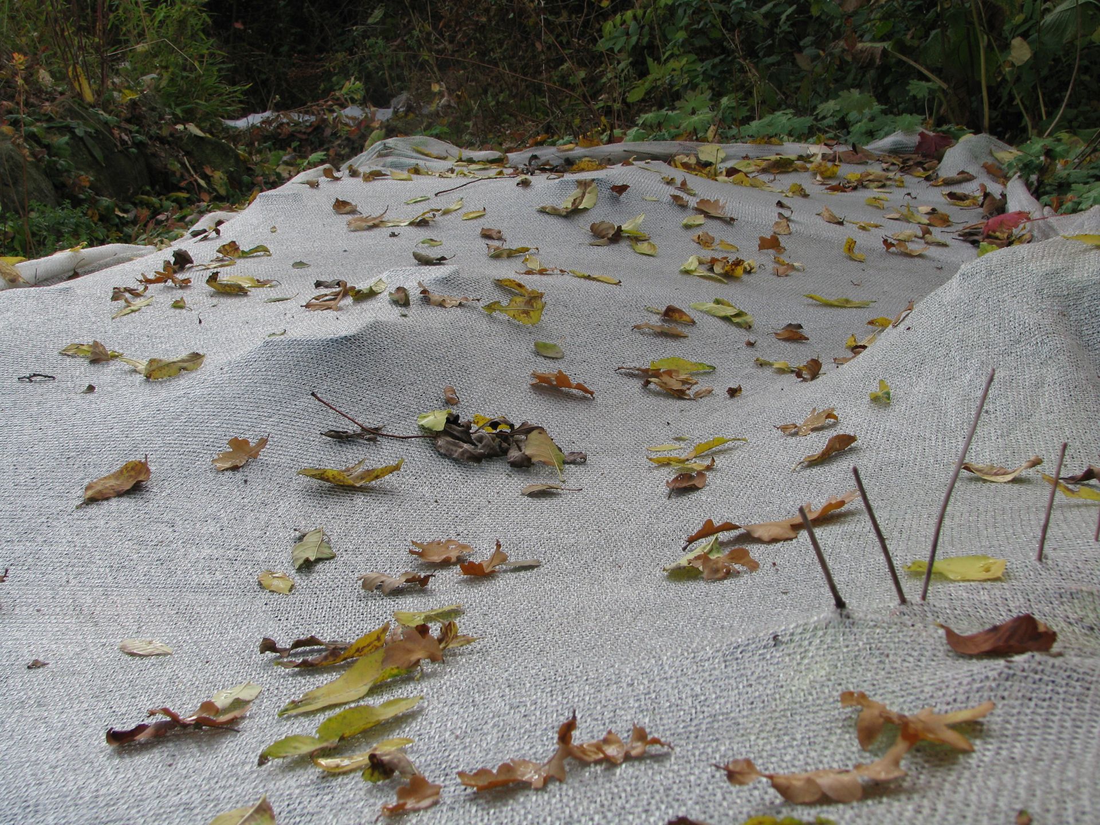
Input: Estimate the metal stake located at <879, 536>'s real width, not how big it looks in the image. Give it in millimeters.
Output: 5
Input: Do you know how wide the rusty wire stake located at <951, 486> is? Give it in millimeters.
Output: 4
